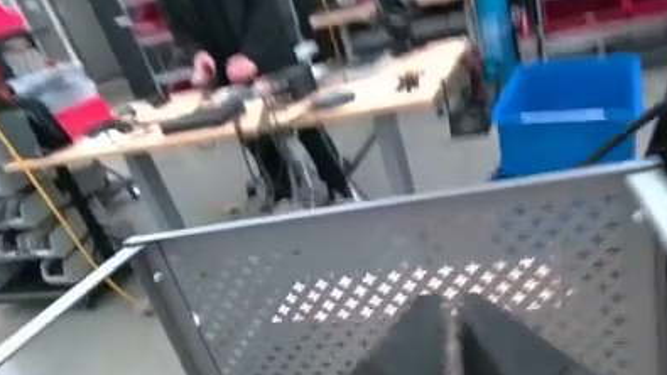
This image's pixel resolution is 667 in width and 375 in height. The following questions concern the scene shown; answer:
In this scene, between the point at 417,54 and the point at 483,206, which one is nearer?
the point at 483,206

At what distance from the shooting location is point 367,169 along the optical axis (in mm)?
3111

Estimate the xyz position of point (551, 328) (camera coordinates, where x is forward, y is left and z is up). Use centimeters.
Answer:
(28.8, -12.1, -7.8)

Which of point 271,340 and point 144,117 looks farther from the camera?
point 144,117

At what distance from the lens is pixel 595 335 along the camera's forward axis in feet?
0.923

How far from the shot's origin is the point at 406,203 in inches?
11.42

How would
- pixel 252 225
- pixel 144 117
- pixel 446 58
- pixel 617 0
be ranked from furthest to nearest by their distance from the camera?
pixel 617 0 → pixel 144 117 → pixel 446 58 → pixel 252 225

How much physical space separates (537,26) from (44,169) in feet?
10.327

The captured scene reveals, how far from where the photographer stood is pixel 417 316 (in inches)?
3.58

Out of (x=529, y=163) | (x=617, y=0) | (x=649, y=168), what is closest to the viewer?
(x=649, y=168)

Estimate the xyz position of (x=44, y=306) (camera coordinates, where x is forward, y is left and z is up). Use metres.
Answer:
(2.842, 1.415, -0.594)

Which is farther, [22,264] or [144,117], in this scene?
[22,264]

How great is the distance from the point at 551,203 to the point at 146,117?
2223mm

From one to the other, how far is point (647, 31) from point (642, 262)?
3960 millimetres

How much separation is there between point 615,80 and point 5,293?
113.19 inches

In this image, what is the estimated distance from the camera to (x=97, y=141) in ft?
7.222

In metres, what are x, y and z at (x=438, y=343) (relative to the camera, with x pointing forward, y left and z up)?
(0.079, -0.016, -0.023)

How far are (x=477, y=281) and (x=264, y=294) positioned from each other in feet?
0.434

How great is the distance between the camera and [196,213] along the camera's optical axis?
331.4 cm

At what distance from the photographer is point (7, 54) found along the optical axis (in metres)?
2.445

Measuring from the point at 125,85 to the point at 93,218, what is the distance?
252.8 centimetres

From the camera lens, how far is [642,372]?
28.0 centimetres

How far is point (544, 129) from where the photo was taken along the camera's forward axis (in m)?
1.576
